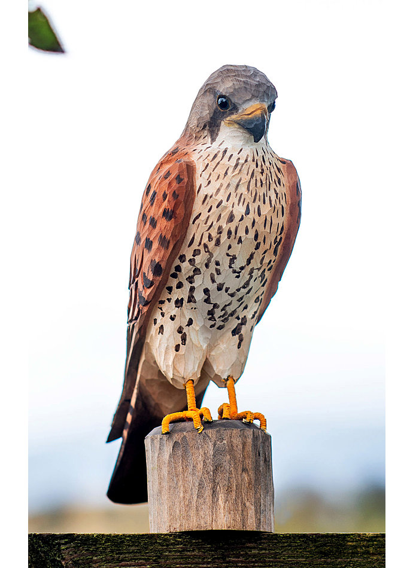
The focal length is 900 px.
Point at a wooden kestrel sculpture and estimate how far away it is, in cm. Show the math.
Location: (203, 265)
Edge pixels: (137, 501), (254, 68)
Apparent size = √((254 - 137)² + (501 - 68)²) = 449 px
Actual size ≈ 31.8 cm
Depth = focal length · actual size / apparent size = 900 · 31.8 / 449 = 63.7 cm
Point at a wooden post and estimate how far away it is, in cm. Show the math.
Location: (209, 478)
Edge pixels: (148, 478), (272, 478)
Apparent size = 272 - 148 = 124 px
Actual size ≈ 7.8 cm
Depth = focal length · actual size / apparent size = 900 · 7.8 / 124 = 56.6 cm
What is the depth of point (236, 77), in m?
0.630
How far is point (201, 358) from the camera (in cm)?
64.4
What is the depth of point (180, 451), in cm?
58.0
